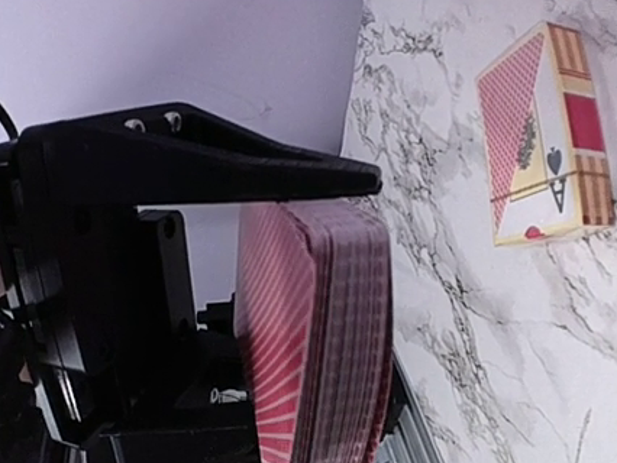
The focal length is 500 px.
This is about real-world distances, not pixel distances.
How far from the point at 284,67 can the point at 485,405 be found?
1.341ft

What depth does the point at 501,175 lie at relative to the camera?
9.06 inches

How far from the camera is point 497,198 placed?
0.234m

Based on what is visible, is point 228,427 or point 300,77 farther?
point 300,77

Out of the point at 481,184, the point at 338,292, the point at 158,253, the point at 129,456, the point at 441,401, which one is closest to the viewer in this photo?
the point at 338,292

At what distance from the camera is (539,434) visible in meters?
0.218

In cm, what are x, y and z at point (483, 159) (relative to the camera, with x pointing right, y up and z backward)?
(10.2, 4.2, -27.9)

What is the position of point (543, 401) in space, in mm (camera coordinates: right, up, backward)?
(117, -81, -217)

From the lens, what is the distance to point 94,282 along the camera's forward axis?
0.421ft

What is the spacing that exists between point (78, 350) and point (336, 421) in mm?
73

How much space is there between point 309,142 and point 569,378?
1.454 ft

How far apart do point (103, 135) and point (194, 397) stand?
0.087 metres

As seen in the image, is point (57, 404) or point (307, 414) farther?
point (57, 404)

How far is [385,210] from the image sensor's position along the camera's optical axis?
0.428 meters

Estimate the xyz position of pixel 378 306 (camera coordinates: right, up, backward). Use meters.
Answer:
(0.013, -0.014, -0.094)

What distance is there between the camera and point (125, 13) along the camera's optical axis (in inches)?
18.28

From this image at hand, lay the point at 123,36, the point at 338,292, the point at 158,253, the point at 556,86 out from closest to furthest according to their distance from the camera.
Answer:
the point at 338,292 → the point at 158,253 → the point at 556,86 → the point at 123,36

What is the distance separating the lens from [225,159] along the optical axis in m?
0.112

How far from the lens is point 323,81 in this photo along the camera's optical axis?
1.800ft

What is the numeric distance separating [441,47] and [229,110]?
29.4cm

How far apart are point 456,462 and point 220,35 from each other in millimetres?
456

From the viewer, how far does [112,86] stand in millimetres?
507

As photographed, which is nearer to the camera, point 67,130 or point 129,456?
point 67,130
